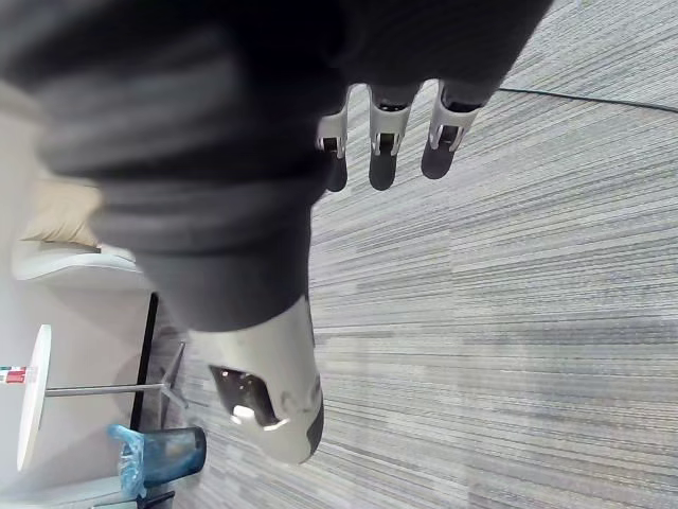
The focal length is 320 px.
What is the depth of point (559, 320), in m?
0.52
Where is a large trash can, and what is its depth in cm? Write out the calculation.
Pixel: (156, 458)
Edges: (120, 461), (203, 461)
Span in pixels = 203 - 120 = 83 px
True span ≈ 30.8 cm
Depth = focal length × true span / span in pixels = 320 × 30.8 / 83 = 118.7 cm
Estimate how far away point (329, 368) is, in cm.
88.7
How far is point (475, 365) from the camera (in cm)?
60.7
